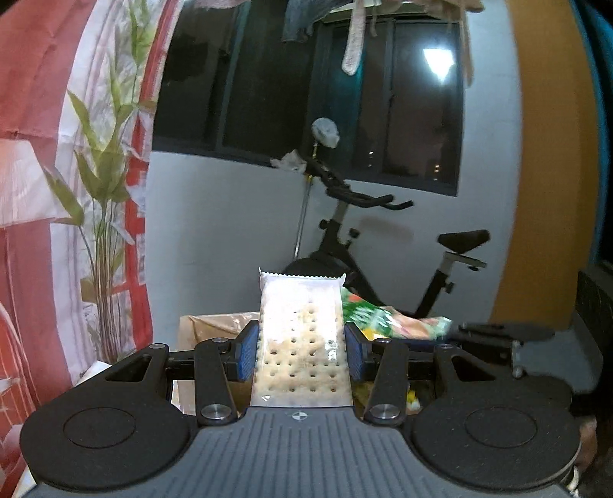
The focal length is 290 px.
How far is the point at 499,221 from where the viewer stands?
1126 mm

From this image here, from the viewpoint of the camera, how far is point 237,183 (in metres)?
1.316

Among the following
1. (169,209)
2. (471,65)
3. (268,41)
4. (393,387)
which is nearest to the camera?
(393,387)

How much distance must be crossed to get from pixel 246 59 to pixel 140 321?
1.438 metres

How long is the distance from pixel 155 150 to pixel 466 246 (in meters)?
1.287

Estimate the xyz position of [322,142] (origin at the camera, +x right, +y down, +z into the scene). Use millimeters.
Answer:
(143, -734, 1686)

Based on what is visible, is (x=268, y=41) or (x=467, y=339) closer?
(x=467, y=339)

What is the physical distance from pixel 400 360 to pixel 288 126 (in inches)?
71.54

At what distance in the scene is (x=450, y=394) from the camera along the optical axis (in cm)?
6.2

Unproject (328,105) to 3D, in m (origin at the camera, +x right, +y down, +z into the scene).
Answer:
(0.197, -1.074, 1.788)

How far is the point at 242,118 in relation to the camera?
4.593ft

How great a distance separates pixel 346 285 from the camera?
1.370 m

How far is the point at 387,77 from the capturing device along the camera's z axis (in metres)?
1.479

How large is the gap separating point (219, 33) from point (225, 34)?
0.034m

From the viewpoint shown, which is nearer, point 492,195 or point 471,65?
point 471,65

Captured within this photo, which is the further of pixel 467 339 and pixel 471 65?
pixel 471 65

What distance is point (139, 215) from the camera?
66.6 cm

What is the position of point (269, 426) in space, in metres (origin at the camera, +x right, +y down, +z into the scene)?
(-0.007, 0.038, 0.057)

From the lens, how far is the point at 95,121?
1.301 feet

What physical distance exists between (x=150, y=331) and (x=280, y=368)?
79.1 cm

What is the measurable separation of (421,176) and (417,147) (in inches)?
6.92

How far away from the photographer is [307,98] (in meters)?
1.725

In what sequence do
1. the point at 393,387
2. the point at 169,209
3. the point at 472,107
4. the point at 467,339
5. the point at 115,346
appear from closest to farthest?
the point at 393,387 < the point at 467,339 < the point at 115,346 < the point at 169,209 < the point at 472,107
